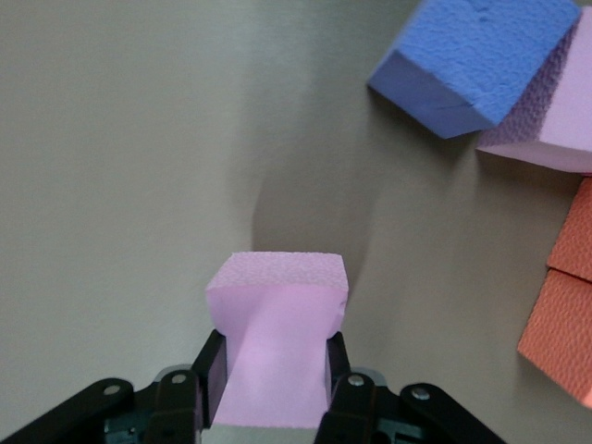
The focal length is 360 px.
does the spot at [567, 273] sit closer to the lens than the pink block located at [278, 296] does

no

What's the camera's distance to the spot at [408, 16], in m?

0.211 meters

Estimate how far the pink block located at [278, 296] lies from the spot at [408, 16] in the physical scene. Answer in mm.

182 millimeters

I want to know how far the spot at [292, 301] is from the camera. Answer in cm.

14.4 centimeters

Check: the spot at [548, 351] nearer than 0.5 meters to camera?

yes

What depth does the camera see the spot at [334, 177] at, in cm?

22.5 centimeters

